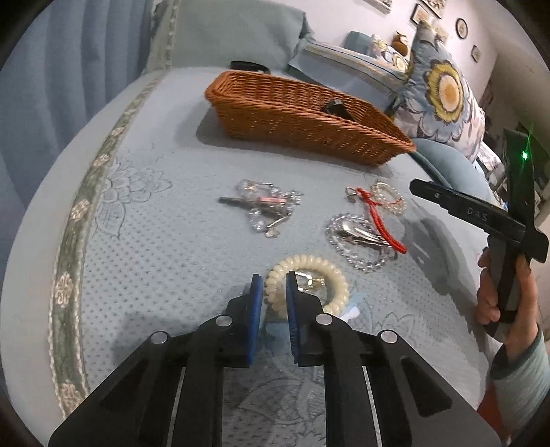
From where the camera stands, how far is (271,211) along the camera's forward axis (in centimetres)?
17.5

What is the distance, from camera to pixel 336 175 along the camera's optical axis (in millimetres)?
244

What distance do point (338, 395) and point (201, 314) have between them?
98mm

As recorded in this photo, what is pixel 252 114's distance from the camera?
8.14 inches

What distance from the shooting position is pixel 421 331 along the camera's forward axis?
0.14 m

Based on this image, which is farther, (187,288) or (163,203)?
(163,203)

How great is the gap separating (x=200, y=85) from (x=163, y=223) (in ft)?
1.56

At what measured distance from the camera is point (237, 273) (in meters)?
0.14

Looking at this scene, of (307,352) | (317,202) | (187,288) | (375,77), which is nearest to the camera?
(307,352)

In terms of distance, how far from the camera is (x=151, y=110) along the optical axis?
11.31 inches

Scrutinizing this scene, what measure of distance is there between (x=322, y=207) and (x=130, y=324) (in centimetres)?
18.9

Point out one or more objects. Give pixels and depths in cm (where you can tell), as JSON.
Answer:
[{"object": "pale bead bracelet", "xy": [389, 196]}, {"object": "red cord", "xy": [377, 220]}, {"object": "metal clip", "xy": [358, 237], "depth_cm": 18.0}, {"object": "cream spiral bracelet", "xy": [320, 266]}]

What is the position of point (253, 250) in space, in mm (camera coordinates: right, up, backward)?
(-16, -17, -154)

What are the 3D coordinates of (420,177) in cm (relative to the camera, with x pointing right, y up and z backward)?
(30.2, 10.3, -35.3)

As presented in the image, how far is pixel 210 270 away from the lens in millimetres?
137

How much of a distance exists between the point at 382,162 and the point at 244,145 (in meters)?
0.20

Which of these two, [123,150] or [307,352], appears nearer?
[307,352]

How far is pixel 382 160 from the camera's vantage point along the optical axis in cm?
27.3
